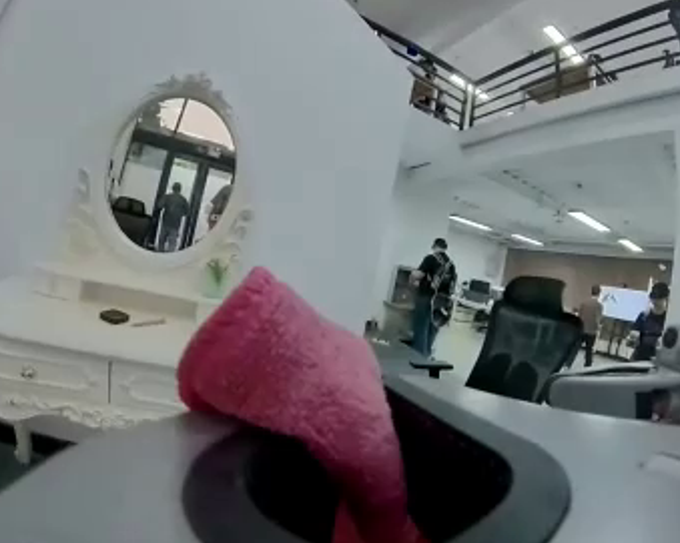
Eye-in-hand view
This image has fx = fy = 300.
Operator: How far is the spot at column 412, row 187 away from the spot at column 472, row 207 in m? Round it.
Robot: 1.3 meters.
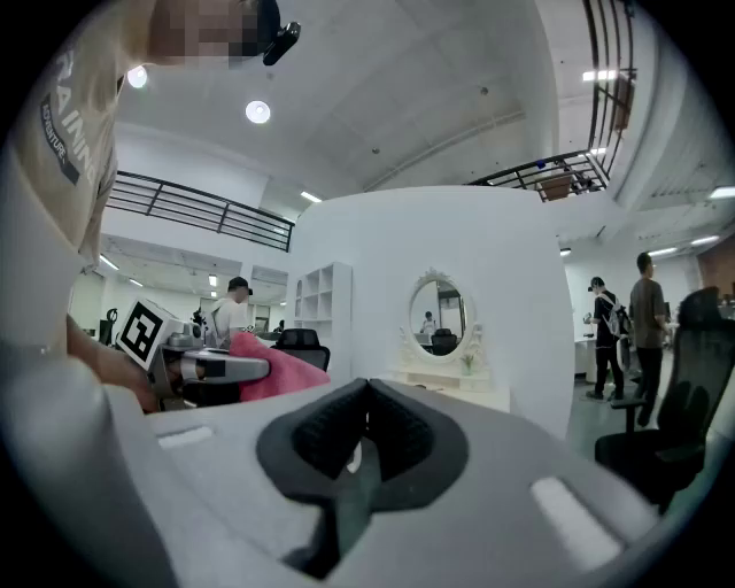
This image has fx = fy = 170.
Operator: How far is the spot at column 221, row 247 away from the spot at column 445, row 252 in m? Round it.
Robot: 3.6 meters.
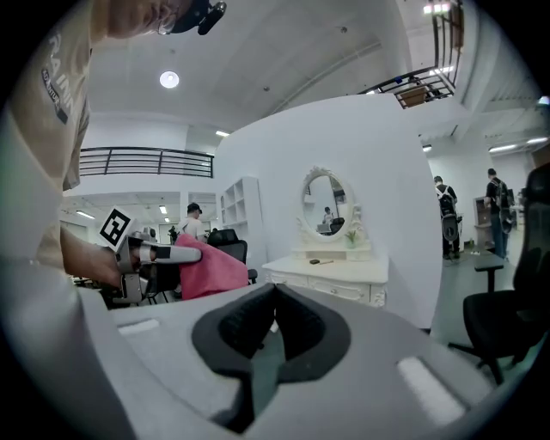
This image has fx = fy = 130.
Operator: How far is the spot at column 295, row 195 away from the spot at column 269, row 238 in m? Round it.
Robot: 0.7 meters.
